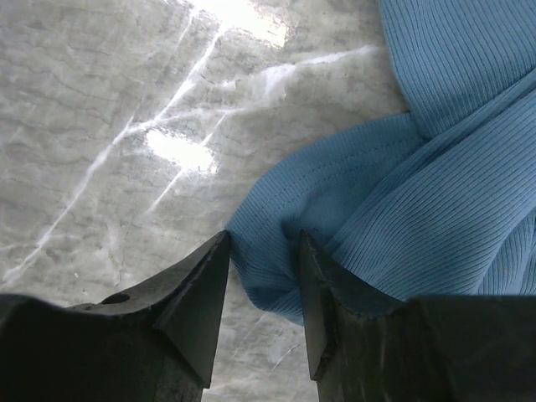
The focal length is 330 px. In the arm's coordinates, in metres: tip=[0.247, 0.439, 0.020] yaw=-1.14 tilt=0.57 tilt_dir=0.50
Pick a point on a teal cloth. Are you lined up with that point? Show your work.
Teal cloth: pixel (417, 198)
Going straight down, the gripper lands at: (262, 240)
Gap right in the picture ≈ 0.056 m
Gap up in the picture ≈ 0.028 m
Picture right, in the arm's axes = (cos(yaw), sin(yaw)) = (cos(-1.14), sin(-1.14)) = (0.418, -0.909)
Picture up, in the arm's axes = (-sin(yaw), cos(yaw)) = (0.909, 0.418)
Move = gap right × picture right + gap up × picture up = 0.056 × (0.418, -0.909) + 0.028 × (0.909, 0.418) = (0.049, -0.039) m
New position = tip + move = (0.247, 0.439) + (0.049, -0.039) = (0.296, 0.400) m
Length of the move = √(0.049² + (-0.039)²) = 0.063 m
Lined up (within 0.02 m)? 0.063 ≥ 0.02, so no
